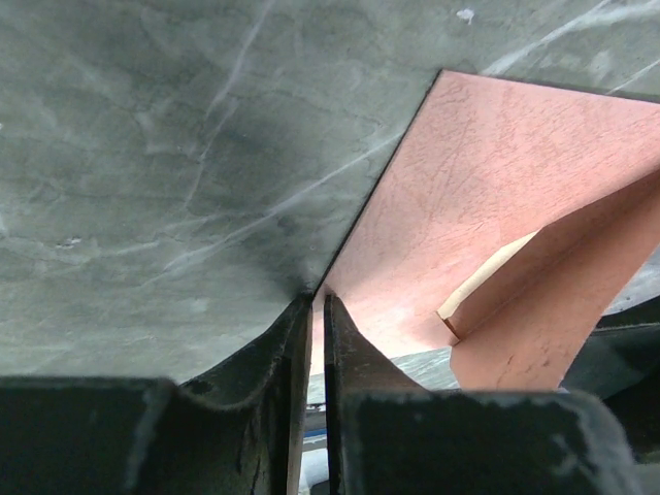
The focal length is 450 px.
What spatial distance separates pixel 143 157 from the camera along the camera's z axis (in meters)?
0.080

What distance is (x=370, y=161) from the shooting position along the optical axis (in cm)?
10.1

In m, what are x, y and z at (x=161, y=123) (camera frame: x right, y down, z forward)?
(-0.029, -0.021, 0.076)

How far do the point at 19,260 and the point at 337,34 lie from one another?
3.10 inches

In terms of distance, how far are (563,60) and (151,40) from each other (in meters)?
0.080

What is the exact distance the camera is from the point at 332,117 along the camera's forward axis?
86 mm

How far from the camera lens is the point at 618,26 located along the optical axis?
0.089m

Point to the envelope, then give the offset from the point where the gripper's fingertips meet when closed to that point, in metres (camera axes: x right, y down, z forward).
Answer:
(475, 186), offset (0.045, -0.035, -0.027)

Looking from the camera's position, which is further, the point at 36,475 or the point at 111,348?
the point at 111,348

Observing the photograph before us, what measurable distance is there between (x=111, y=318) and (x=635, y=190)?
171 mm

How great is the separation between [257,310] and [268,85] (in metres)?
0.086

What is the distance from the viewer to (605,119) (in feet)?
0.375

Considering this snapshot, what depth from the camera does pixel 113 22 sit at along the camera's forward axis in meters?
0.060

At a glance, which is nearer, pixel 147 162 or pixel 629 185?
pixel 147 162

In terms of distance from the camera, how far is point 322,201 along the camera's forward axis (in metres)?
0.108

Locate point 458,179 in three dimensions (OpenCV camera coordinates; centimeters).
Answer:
(3.4, -1.8, 11.7)

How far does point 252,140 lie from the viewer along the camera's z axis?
0.279 feet

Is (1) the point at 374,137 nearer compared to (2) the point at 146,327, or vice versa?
(1) the point at 374,137

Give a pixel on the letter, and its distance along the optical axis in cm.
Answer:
(485, 281), 18.3 cm
